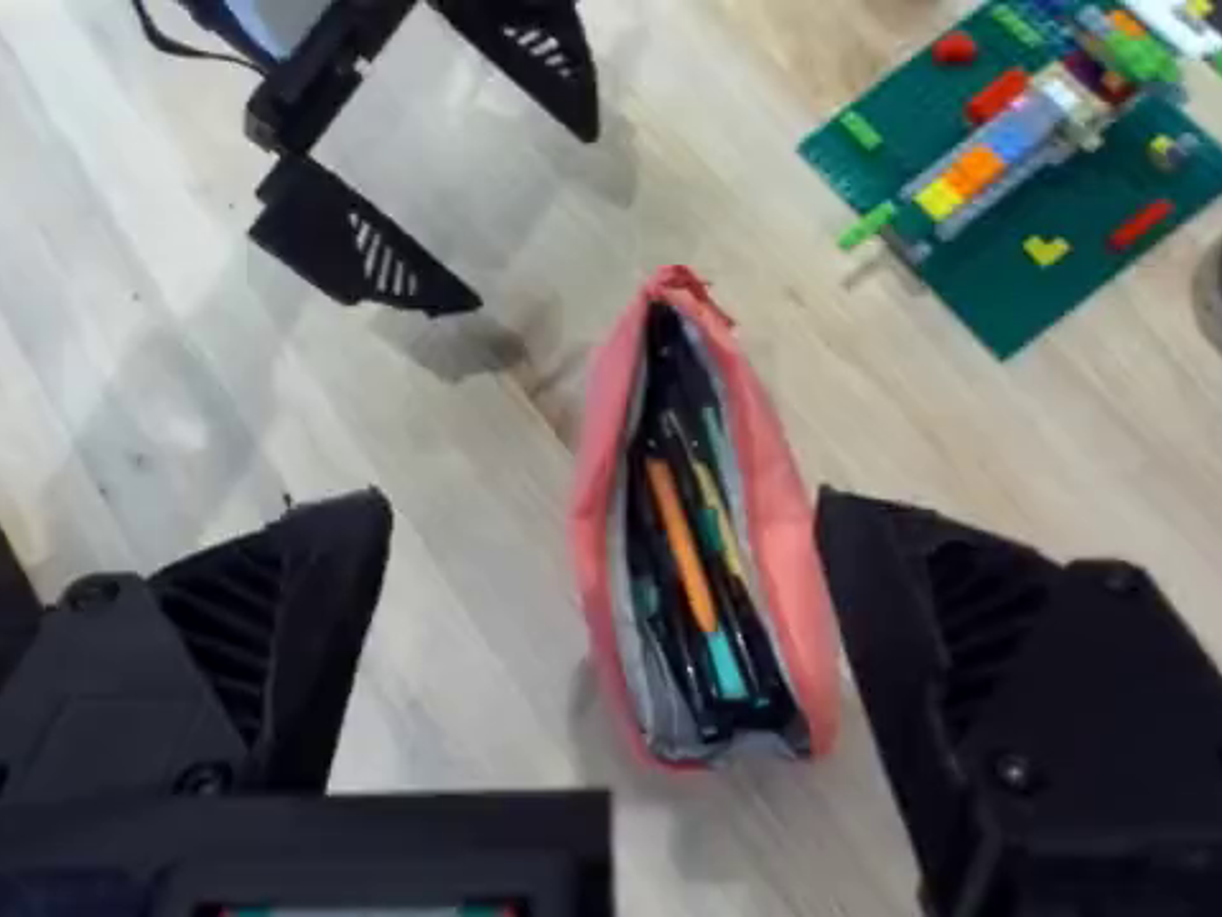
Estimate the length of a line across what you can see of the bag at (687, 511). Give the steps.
Real size ≈ 20.7 cm
Edge pixels: (643, 291), (735, 750)
Size in pixels = sqrt((735 - 643)^2 + (750 - 291)^2) = 468 px
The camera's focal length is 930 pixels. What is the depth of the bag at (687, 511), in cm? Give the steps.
Distance from the camera = focal length * real size / size in pixels = 930 * 20.7 / 468 = 41.1 cm
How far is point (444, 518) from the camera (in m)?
0.496
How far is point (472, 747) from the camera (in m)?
0.467
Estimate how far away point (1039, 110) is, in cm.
42.3
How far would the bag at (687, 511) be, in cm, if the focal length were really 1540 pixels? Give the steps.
Distance from the camera = focal length * real size / size in pixels = 1540 * 20.7 / 468 = 68.1 cm
